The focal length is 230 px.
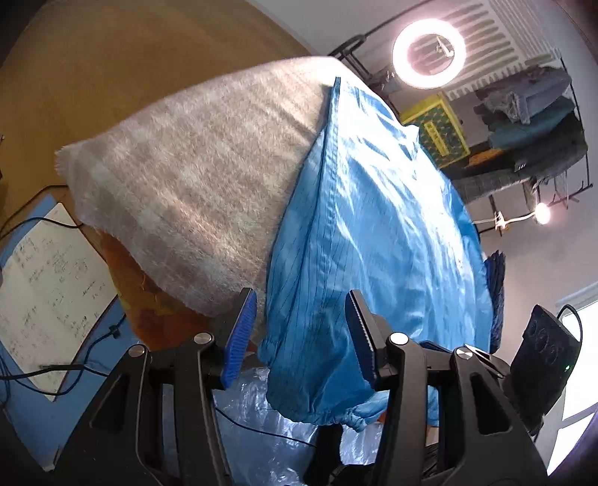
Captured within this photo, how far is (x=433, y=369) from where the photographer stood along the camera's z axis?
6.1 cm

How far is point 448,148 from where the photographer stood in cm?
95.2

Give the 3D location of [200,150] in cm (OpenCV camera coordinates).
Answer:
(-7.1, -6.1, 14.4)

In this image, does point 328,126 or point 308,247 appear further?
point 328,126

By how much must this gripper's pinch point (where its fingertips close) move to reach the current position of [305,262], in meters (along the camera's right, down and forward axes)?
(0.004, -0.018, 0.022)

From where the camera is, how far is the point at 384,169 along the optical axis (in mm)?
325

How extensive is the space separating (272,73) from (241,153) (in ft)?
0.536

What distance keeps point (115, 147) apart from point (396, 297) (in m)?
0.285

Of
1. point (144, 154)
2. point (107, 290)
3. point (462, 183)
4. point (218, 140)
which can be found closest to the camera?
point (144, 154)

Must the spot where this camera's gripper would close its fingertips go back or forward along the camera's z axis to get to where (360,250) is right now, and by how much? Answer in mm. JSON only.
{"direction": "forward", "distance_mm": 77}

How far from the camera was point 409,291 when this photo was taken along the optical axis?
0.252 meters

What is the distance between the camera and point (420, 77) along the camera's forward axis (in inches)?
20.91

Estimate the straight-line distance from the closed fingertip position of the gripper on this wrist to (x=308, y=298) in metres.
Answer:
0.015

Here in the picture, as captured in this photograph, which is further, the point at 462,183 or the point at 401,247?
the point at 462,183

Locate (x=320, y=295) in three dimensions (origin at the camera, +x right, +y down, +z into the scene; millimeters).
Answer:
(14, 39, 147)

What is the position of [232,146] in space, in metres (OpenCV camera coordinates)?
(-0.052, -0.070, 0.164)

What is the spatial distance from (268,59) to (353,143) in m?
0.895

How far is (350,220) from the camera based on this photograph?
20.4cm

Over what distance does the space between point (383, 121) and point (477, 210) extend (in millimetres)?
1568

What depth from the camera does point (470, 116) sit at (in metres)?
0.940

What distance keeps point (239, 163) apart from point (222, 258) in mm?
74

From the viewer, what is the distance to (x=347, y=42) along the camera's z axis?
749mm

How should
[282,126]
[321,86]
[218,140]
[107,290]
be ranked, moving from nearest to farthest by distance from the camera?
[218,140]
[282,126]
[107,290]
[321,86]

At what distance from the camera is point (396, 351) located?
0.226 ft

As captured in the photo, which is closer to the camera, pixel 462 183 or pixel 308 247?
pixel 308 247

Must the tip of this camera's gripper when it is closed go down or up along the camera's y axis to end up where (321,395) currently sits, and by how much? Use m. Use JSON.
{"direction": "down", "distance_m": 0.075}

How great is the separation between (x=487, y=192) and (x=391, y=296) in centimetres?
110.0
